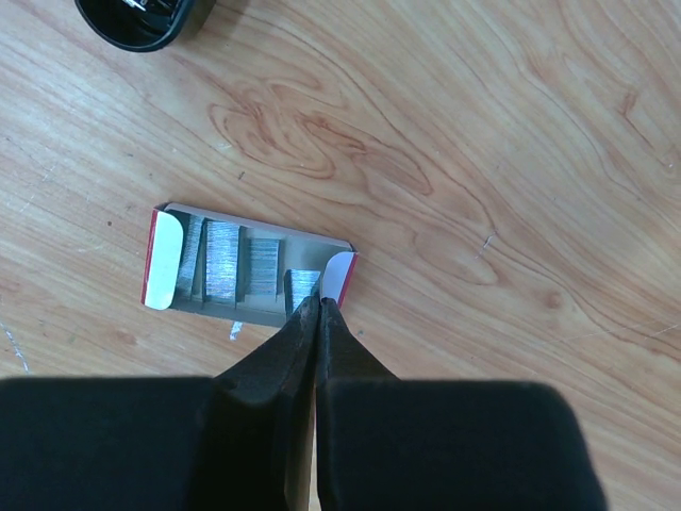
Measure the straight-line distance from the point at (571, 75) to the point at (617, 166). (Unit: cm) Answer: 4.3 cm
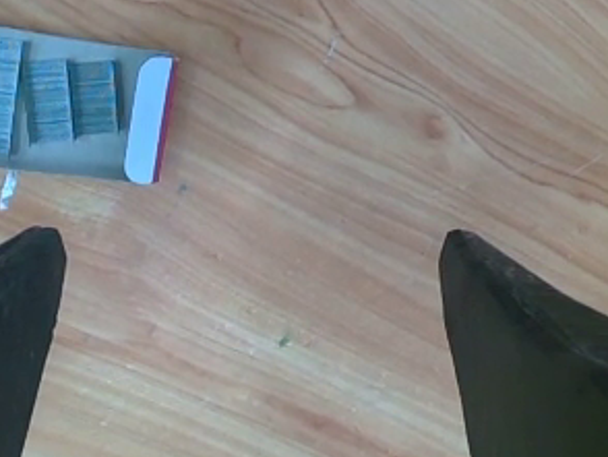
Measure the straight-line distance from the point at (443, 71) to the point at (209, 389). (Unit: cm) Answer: 13.4 cm
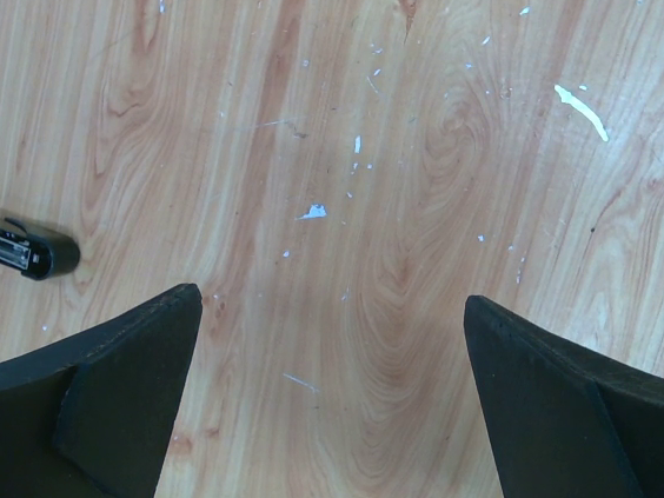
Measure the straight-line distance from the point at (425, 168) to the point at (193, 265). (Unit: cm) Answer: 14.4 cm
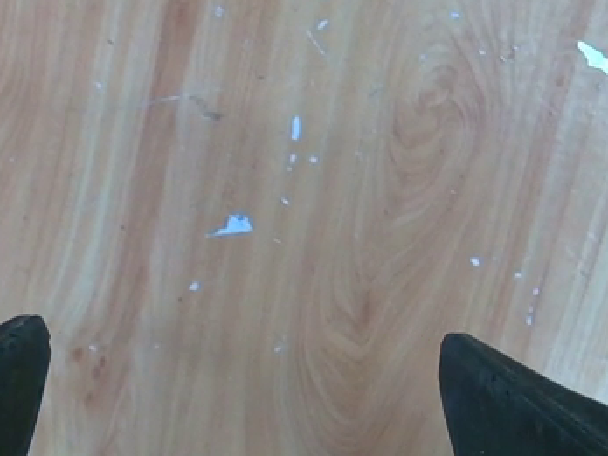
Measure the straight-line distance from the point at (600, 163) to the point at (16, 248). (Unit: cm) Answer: 22.3 cm
